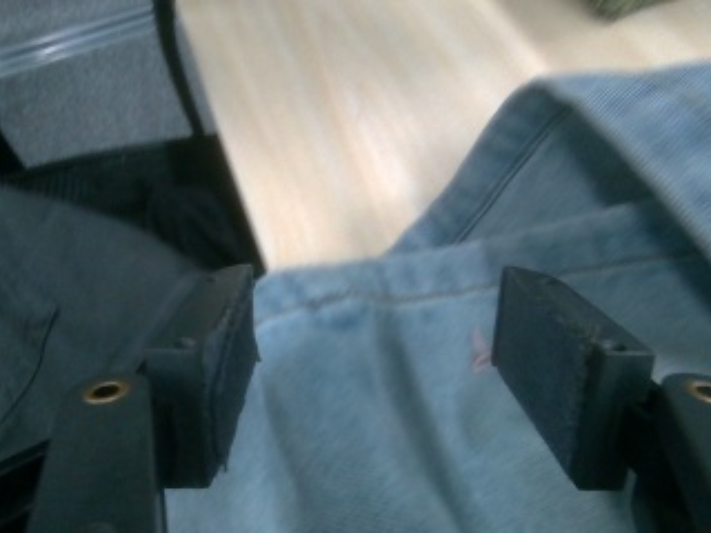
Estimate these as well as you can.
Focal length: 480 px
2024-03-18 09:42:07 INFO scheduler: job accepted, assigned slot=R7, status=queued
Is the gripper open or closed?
Open
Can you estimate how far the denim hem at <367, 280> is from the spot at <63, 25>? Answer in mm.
1381 millimeters
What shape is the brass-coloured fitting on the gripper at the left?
Round, like a ring
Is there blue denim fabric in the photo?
Yes, there is.
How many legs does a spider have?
Eight legs
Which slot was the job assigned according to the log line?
R7
